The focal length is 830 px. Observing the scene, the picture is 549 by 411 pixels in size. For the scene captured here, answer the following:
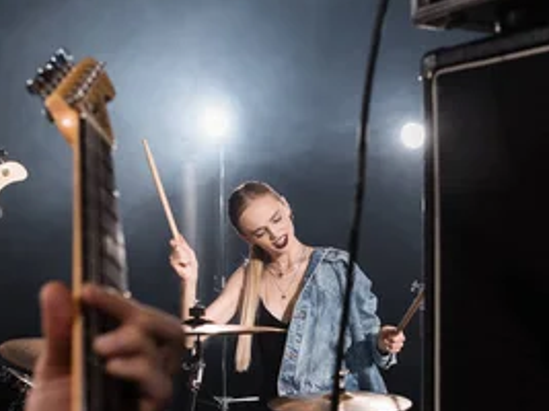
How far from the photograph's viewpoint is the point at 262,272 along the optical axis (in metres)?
4.09

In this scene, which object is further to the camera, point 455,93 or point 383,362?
point 383,362

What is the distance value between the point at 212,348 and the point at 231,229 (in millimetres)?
859

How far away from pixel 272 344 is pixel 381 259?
2.22 m

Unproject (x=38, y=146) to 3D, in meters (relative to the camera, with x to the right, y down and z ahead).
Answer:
(-1.51, -0.37, 5.38)

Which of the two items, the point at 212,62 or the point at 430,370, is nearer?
the point at 430,370

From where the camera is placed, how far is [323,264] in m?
3.90

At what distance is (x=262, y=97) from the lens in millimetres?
5985

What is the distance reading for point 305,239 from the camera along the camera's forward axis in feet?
19.7

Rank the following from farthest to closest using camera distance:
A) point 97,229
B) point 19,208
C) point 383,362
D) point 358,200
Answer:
point 19,208, point 383,362, point 358,200, point 97,229

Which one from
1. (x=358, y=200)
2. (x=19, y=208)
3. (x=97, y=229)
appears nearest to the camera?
(x=97, y=229)

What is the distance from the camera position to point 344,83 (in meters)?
6.00

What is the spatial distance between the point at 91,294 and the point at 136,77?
519 cm

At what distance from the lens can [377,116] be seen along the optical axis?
585cm

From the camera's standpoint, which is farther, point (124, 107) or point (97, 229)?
point (124, 107)

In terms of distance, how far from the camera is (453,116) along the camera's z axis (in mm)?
1017

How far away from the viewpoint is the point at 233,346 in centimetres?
582

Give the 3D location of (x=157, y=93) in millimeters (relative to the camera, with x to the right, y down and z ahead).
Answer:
(-800, -762, 5757)

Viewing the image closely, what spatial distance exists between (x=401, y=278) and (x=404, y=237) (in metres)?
0.30

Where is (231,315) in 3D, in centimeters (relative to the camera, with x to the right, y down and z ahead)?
(-22, 56, 416)

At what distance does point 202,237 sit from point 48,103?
5212mm

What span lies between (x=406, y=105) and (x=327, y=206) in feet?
2.97

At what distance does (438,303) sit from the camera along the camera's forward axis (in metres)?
1.02
